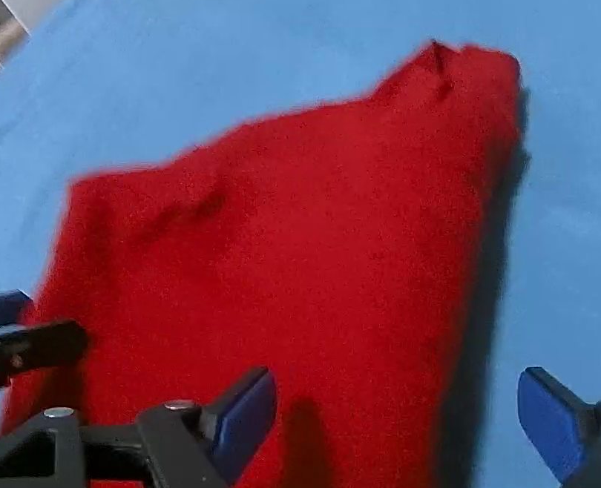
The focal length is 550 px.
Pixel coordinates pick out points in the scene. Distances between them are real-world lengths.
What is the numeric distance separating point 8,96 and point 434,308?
74.4 cm

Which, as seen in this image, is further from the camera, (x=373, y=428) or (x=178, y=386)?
(x=178, y=386)

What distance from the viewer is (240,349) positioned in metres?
0.18

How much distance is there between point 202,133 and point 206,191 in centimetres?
12.1

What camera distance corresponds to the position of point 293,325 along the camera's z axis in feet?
0.57

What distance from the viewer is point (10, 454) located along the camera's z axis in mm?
76

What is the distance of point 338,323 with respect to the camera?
0.16 metres

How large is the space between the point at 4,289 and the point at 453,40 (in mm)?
340

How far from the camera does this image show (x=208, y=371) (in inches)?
7.28

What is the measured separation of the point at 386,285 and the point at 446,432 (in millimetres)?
48

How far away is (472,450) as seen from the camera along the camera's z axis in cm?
14.9

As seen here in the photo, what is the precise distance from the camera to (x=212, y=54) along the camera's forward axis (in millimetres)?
428

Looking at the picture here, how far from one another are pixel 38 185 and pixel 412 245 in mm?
386

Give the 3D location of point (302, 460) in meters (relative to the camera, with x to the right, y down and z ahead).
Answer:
(-0.001, 0.060, 0.147)

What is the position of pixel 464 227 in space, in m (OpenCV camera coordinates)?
(0.051, -0.005, 0.166)

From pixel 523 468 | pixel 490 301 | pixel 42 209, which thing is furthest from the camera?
pixel 42 209

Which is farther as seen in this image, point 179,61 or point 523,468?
point 179,61

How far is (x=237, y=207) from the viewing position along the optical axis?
22.1 centimetres

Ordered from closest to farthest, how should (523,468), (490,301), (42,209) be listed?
(523,468) < (490,301) < (42,209)

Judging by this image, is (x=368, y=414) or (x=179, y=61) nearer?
(x=368, y=414)

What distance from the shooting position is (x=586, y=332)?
0.15 meters

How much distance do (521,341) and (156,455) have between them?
12.5 cm

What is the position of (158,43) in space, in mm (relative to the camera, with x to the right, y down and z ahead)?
(-147, -199, 518)
